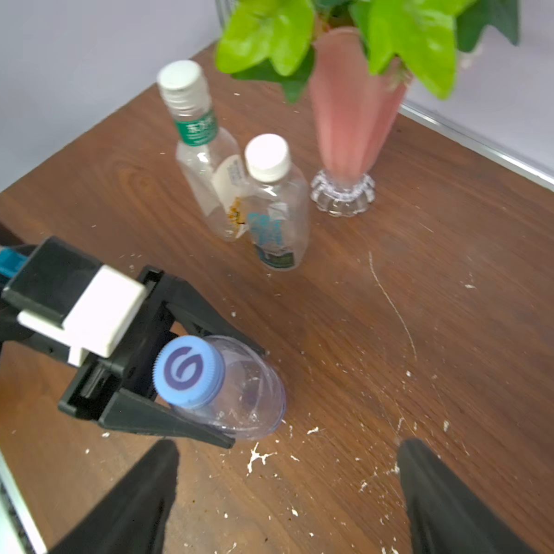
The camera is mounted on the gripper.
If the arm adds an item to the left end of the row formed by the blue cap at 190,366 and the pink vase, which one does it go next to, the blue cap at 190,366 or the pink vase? the blue cap
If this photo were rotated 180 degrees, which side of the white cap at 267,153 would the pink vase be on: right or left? left
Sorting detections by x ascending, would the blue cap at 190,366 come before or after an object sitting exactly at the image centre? before
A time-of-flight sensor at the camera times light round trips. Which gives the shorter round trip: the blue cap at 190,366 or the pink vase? the blue cap
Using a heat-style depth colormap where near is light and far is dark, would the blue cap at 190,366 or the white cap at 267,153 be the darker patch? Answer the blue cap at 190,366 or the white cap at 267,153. the white cap
